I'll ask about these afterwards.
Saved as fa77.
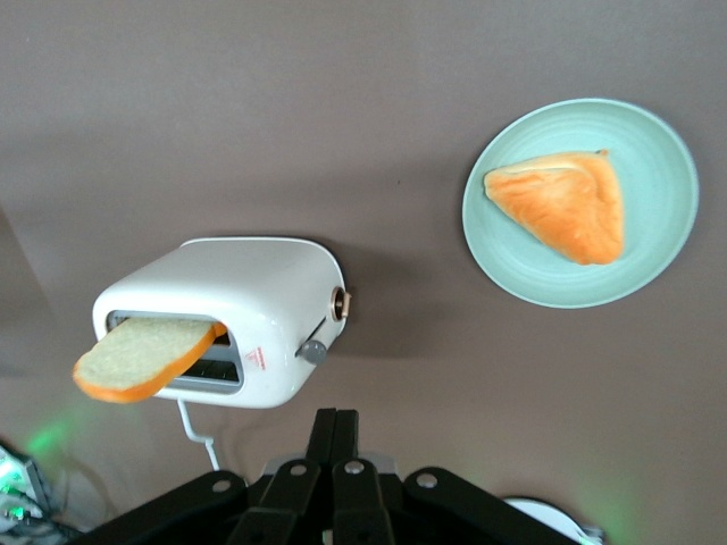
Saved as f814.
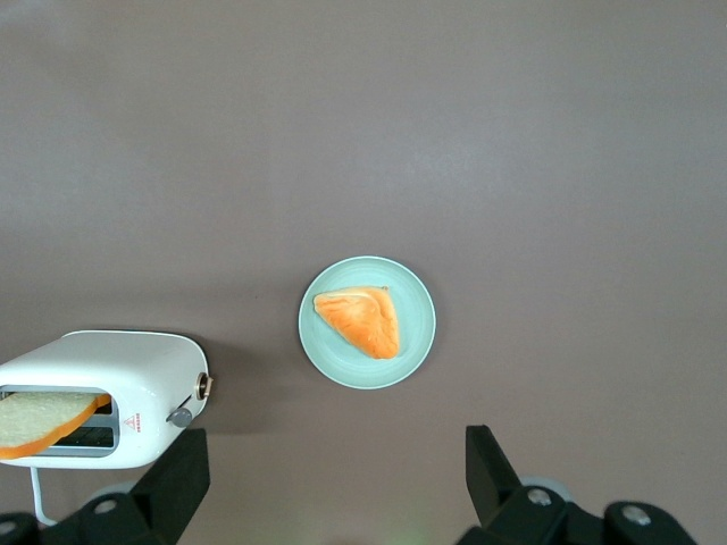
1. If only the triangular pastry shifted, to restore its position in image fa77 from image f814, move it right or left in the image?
Right
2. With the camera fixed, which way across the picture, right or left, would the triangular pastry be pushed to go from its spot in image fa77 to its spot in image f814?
Left
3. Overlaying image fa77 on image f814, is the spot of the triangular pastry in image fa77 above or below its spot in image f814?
Above
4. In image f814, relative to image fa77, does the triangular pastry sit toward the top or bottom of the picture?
Bottom
